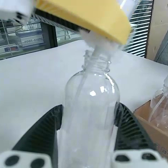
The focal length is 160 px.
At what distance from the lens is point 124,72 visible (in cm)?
49.1

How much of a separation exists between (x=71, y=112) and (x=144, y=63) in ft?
1.580

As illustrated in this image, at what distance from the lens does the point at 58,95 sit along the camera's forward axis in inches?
15.04

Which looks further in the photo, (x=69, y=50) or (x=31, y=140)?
(x=69, y=50)

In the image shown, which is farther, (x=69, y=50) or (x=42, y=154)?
(x=69, y=50)

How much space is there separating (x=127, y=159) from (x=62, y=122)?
6.6cm

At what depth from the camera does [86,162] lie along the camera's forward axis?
13.8cm

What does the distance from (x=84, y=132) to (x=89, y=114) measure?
17 mm

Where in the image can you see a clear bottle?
(89, 95)

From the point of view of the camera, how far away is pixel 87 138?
0.419ft

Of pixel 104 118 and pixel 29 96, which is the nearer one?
pixel 104 118

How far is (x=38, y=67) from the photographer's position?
51.0cm

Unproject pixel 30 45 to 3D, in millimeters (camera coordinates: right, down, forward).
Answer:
(-253, -184, 766)

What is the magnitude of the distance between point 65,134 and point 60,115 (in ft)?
0.058

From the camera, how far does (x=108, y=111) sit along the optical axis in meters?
0.120

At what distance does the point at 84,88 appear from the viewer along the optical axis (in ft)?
0.371

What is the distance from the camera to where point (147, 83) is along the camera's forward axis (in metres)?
0.433

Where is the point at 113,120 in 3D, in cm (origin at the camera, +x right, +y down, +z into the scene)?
(2.4, 3.0, 12.6)
